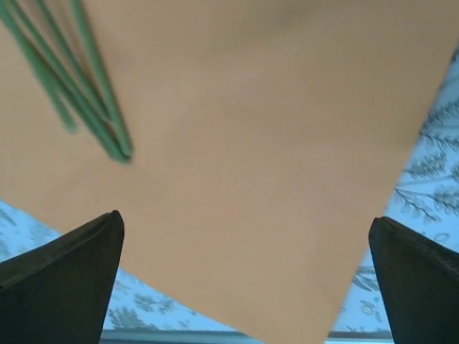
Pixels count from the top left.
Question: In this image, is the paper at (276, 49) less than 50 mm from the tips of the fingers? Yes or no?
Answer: no

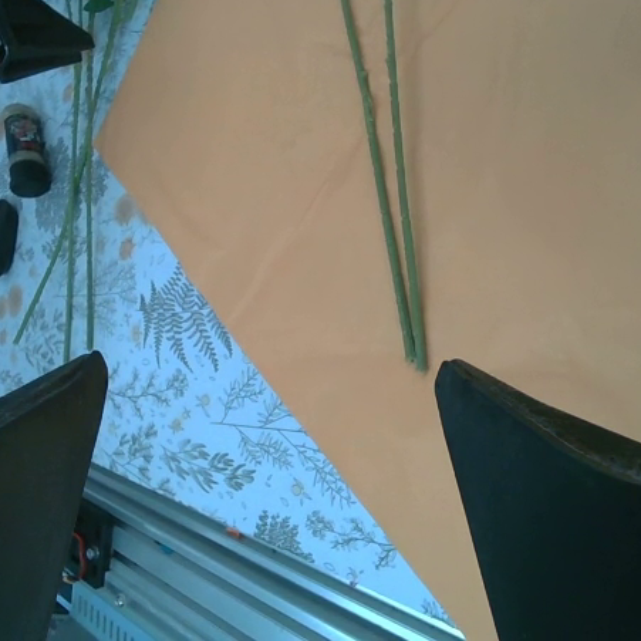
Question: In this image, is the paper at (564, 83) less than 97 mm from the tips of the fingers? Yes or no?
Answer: no

